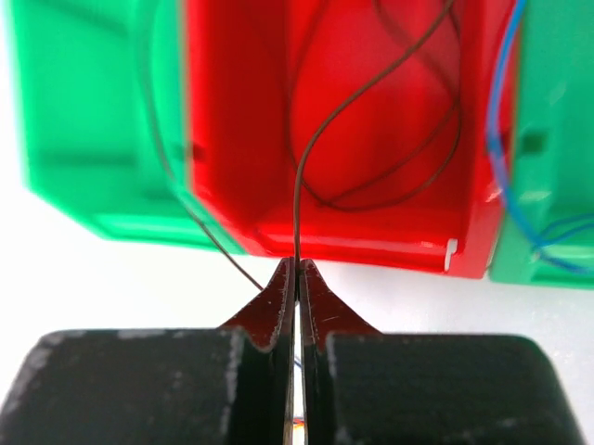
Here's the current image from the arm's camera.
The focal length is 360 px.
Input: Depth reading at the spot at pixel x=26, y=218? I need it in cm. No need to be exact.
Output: 34 centimeters
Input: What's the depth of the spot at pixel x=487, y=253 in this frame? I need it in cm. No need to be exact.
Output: 14 centimeters
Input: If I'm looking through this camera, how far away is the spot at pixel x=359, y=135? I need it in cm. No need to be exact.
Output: 20 centimeters
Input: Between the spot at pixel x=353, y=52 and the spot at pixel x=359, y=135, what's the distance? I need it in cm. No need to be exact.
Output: 5 centimeters
